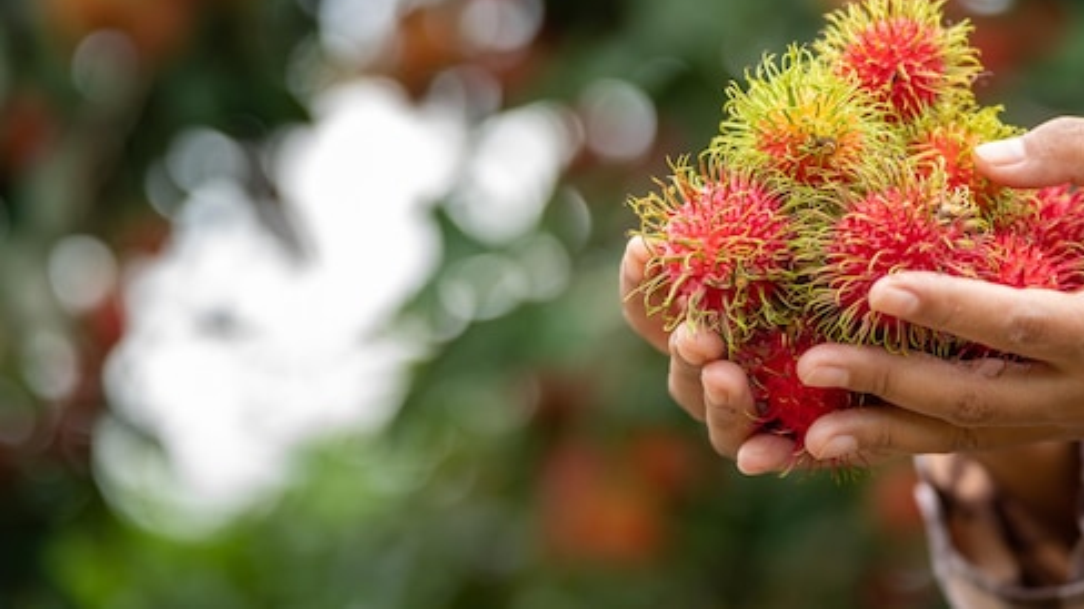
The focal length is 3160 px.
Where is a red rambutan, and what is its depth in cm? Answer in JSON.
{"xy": [891, 250], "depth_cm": 94.1}
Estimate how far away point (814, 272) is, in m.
0.95
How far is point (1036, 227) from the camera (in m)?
1.00
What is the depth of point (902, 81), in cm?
99.6
